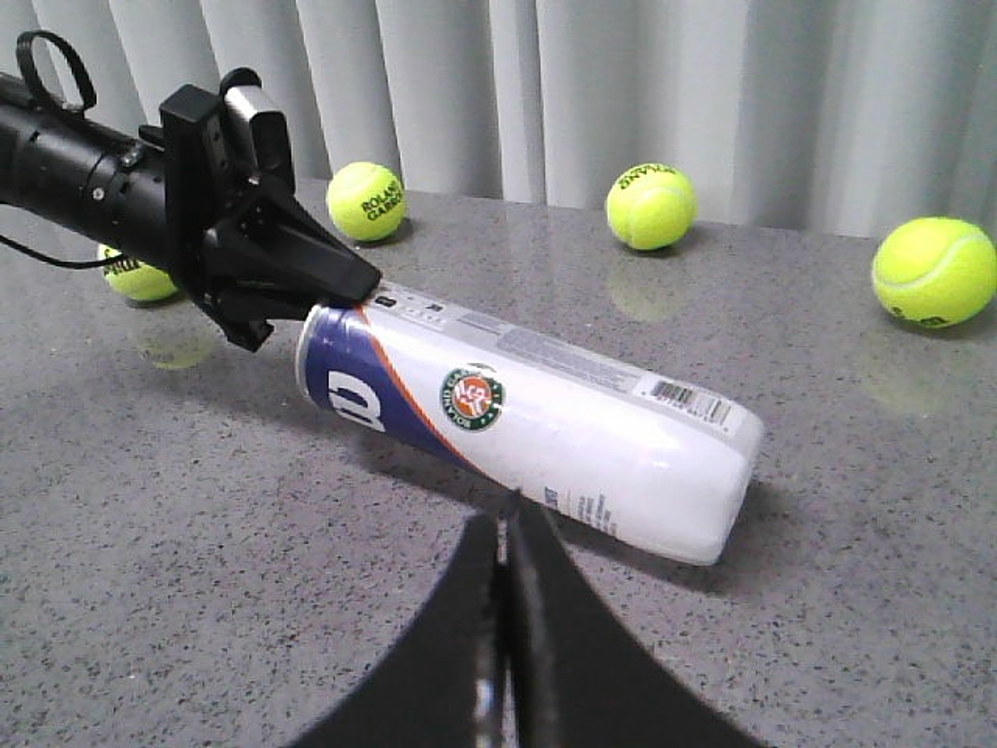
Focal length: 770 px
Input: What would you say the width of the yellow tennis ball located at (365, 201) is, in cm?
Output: 6.6 cm
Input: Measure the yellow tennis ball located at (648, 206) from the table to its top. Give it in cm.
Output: 6.1 cm
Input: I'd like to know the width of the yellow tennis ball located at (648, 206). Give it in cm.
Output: 7.0 cm
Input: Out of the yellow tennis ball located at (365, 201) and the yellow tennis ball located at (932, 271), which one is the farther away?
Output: The yellow tennis ball located at (365, 201)
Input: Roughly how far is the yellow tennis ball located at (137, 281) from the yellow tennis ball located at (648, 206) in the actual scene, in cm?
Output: 39.3 cm
